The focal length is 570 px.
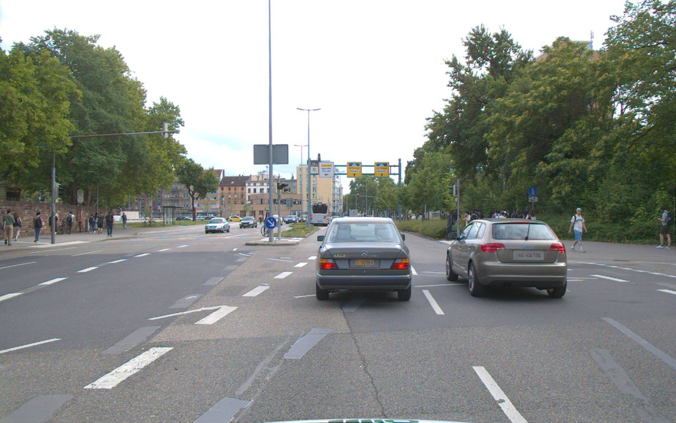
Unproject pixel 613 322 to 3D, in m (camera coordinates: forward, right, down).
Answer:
(8.27, 3.93, 1.59)

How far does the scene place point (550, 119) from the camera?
120 feet

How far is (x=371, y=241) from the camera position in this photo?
1076cm

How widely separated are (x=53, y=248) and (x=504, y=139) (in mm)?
28683

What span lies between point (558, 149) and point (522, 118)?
9.24 feet

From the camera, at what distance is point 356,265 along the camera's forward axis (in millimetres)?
8895

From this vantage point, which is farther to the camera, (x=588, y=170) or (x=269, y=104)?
(x=588, y=170)

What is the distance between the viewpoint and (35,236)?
36982 mm

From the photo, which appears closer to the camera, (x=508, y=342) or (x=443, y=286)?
(x=508, y=342)

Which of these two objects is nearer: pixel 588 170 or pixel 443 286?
pixel 443 286

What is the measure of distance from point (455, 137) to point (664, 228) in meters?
29.4

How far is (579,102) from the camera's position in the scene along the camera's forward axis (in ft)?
116

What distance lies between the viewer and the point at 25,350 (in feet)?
20.9

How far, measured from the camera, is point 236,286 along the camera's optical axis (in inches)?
461

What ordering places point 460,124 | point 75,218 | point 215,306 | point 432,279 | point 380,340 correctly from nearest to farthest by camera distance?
point 380,340 → point 215,306 → point 432,279 → point 75,218 → point 460,124

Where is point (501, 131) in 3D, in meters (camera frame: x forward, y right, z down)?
(39.37, 10.91, -5.04)

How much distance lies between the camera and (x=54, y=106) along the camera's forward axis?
96.3ft

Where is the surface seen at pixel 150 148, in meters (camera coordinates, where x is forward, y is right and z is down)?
(56.52, -19.16, -5.65)

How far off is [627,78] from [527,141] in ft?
34.9

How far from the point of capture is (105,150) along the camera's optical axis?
47964 millimetres

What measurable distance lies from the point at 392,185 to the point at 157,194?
30.0 meters

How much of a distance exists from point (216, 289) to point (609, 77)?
2888 cm

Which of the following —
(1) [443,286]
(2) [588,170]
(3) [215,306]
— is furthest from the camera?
(2) [588,170]
